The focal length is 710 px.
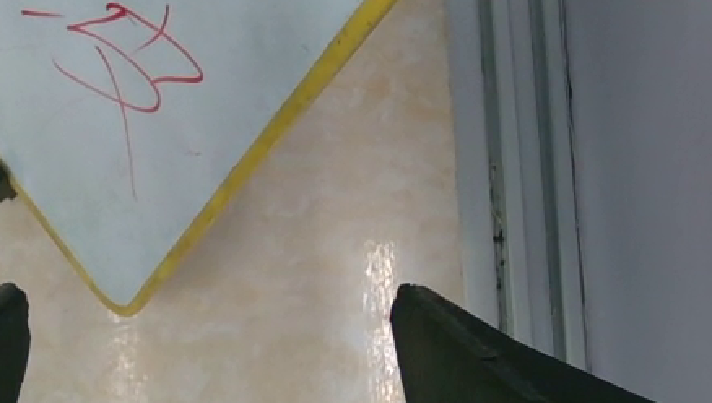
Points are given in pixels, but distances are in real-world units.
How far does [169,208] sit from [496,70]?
234mm

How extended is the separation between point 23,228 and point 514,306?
292 mm

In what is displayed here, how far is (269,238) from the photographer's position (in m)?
0.398

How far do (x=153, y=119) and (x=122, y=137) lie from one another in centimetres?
2.7

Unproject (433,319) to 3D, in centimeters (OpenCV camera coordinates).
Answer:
(1.3, 2.0, 12.6)

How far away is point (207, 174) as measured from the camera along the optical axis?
0.251m

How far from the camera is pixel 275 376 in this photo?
15.44 inches

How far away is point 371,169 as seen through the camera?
0.406 m

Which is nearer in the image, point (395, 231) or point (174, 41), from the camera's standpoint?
point (174, 41)

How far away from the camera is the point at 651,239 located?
0.395 m

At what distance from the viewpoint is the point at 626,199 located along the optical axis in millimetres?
417

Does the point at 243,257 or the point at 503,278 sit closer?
the point at 243,257

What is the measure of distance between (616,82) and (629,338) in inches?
5.60

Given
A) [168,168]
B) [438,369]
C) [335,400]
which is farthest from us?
[335,400]

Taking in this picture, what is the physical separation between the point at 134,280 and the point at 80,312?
84 mm

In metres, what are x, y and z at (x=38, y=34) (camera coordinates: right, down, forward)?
(-0.133, -0.070, 0.277)

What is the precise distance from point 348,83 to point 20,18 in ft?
0.618

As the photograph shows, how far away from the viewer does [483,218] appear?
418 mm

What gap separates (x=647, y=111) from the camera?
15.60 inches

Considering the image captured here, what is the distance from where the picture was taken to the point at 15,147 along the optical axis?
13.39 inches

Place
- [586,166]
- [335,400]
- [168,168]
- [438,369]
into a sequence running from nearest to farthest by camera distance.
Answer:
[438,369] < [168,168] < [335,400] < [586,166]

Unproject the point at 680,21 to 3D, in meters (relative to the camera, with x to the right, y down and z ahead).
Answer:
(0.151, -0.086, 0.364)

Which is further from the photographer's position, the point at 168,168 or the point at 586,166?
the point at 586,166
